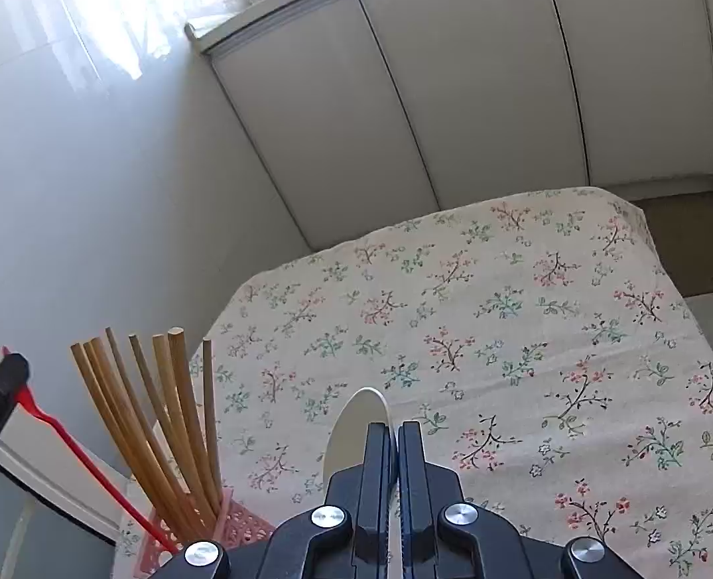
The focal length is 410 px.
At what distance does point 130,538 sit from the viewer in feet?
1.100

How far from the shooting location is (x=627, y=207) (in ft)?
1.523

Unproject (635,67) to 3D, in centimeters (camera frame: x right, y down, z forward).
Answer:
(61.2, -53.3, 66.8)

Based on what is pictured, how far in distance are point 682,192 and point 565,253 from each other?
821 millimetres

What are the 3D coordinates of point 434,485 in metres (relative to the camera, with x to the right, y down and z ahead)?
(0.018, 0.047, 0.088)

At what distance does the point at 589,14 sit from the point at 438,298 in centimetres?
76.1

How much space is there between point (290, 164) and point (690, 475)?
3.440 feet

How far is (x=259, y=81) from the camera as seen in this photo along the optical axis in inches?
35.28

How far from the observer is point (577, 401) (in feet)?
0.930

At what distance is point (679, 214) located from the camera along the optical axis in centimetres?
81.3

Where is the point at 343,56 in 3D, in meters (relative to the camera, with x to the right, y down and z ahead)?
(-0.041, -0.537, 0.826)

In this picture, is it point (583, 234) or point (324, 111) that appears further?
point (324, 111)

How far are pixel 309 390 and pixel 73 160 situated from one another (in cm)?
53.7

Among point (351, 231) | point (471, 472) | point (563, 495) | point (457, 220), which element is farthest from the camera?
point (351, 231)

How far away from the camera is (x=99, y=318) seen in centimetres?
54.4

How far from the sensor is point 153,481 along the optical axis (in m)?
0.237

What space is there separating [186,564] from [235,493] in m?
0.334

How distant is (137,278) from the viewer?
63.1cm

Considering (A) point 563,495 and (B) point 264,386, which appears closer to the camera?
(A) point 563,495

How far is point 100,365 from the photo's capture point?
0.783 ft

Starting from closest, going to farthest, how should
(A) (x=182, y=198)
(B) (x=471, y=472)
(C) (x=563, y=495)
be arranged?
1. (C) (x=563, y=495)
2. (B) (x=471, y=472)
3. (A) (x=182, y=198)

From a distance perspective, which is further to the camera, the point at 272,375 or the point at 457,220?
the point at 457,220

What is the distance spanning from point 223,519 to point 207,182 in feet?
2.523
